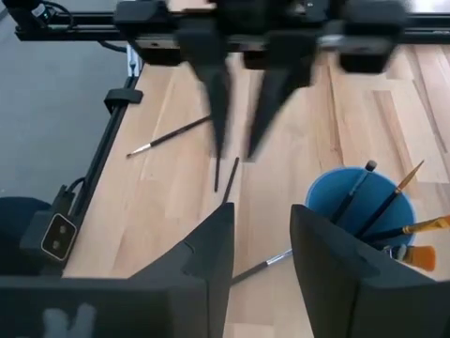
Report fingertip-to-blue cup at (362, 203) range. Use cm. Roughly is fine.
20 cm
